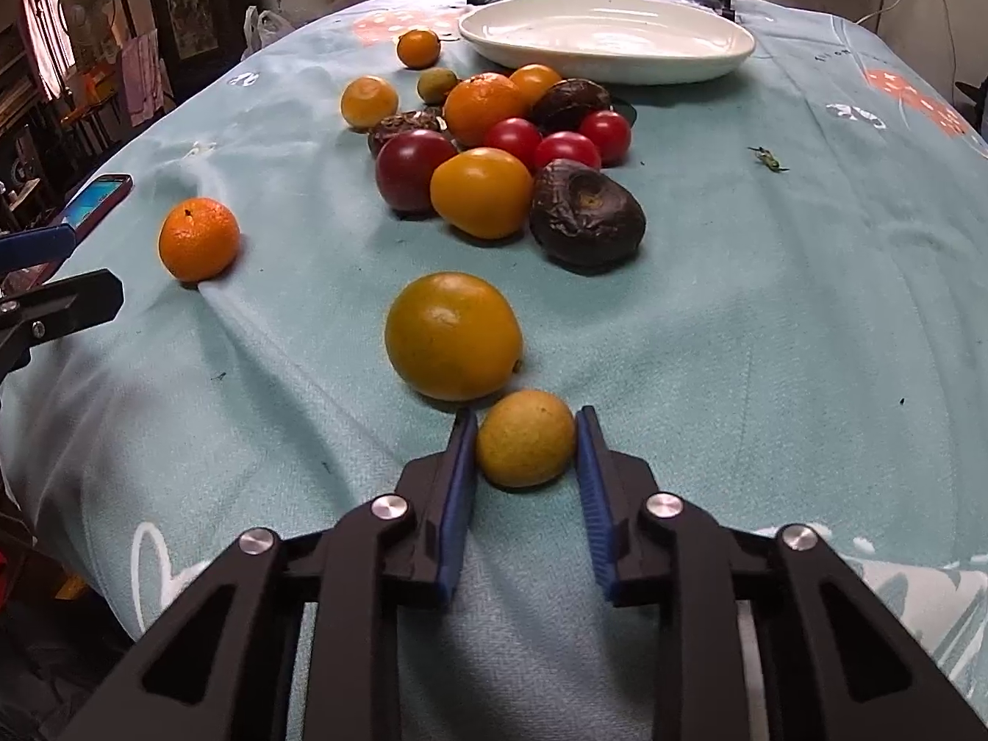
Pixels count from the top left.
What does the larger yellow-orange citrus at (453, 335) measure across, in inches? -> About 1.5 in.
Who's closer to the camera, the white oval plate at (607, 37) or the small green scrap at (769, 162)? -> The small green scrap.
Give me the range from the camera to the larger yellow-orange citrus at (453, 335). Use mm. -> About 119 mm.
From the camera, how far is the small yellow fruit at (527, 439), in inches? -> About 4.2 in.
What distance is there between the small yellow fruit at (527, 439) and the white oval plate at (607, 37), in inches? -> About 15.5 in.
